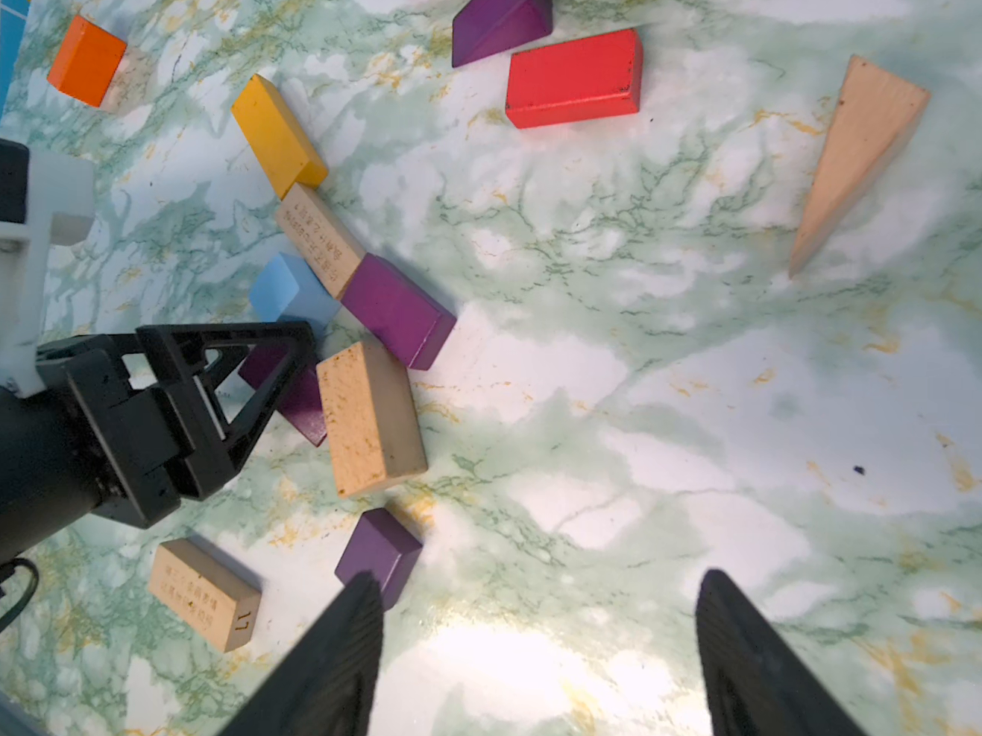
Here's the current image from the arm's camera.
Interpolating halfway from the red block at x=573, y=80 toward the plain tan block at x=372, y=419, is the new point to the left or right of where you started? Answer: left
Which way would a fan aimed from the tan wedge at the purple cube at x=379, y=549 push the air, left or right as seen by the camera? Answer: left
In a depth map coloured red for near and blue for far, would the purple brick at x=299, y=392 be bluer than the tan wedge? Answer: yes
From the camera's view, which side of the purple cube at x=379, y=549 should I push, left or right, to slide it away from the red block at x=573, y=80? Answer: right
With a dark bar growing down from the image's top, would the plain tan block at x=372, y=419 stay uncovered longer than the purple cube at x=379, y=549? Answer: no
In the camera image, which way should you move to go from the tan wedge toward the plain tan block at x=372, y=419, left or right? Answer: left
